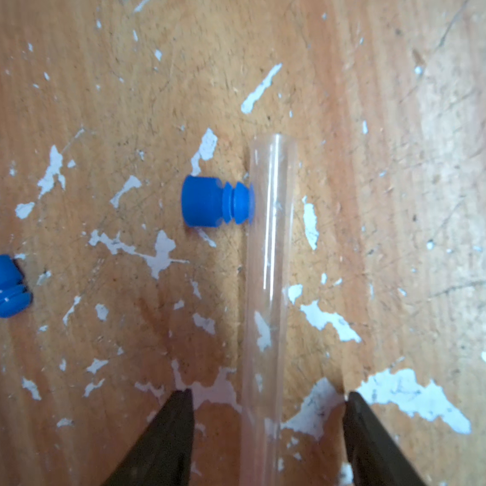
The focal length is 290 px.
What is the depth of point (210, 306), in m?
0.11
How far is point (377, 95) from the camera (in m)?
0.09
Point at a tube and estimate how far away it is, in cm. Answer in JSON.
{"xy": [272, 156], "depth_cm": 9.8}
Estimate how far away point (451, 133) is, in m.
0.09
